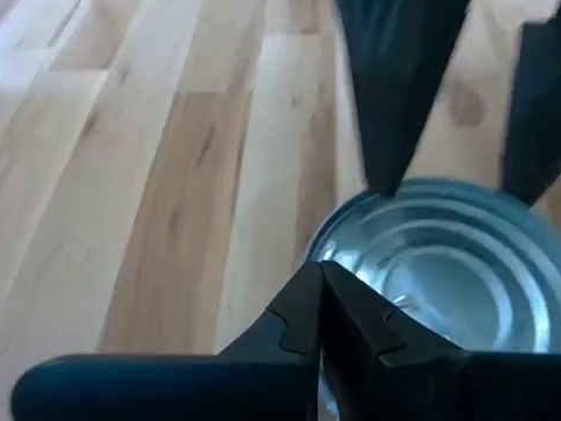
Camera distance of the surface at (x=119, y=112)? Reply in plain English.
The depth is 20.2 cm.
Distance from camera: which is greater, the surface at (x=459, y=115) or the surface at (x=511, y=263)? Reply in plain English.
The surface at (x=459, y=115), I'd say.
how far the surface at (x=257, y=301) from the surface at (x=459, y=115)
Reply in plain English.
Roughly 13.3 cm in a straight line.
Taking depth into account, what's the distance between the surface at (x=108, y=244) and the surface at (x=325, y=207)? Reply in plain English.
The distance is about 9.3 cm.
how far is the surface at (x=511, y=263) from the surface at (x=136, y=185) in real life
Reply in plain English.
Roughly 15.3 cm in a straight line.
What's the range from the camera to the surface at (x=325, y=207)? Reply in plain English.
Estimated at 16.2 cm.
